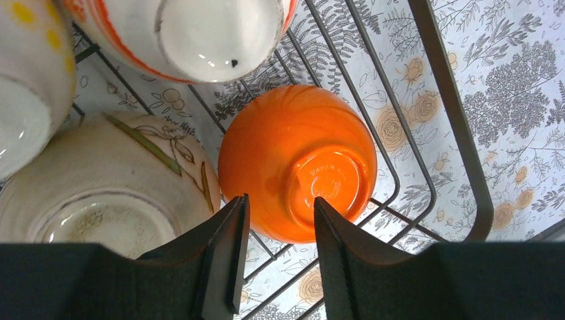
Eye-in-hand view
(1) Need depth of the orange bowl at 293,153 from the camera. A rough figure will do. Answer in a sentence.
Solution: The depth of the orange bowl at 293,153 is 16 centimeters.
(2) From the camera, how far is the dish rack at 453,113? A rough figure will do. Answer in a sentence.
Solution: The dish rack at 453,113 has a depth from the camera of 14 centimeters.
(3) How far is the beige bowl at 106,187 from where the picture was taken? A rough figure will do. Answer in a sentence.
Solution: The picture puts the beige bowl at 106,187 at a depth of 12 centimeters.
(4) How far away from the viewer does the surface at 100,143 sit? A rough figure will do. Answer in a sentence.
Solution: Looking through the camera, the surface at 100,143 is about 13 centimeters away.
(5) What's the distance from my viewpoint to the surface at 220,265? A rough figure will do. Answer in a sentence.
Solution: The surface at 220,265 has a depth from the camera of 8 centimeters.
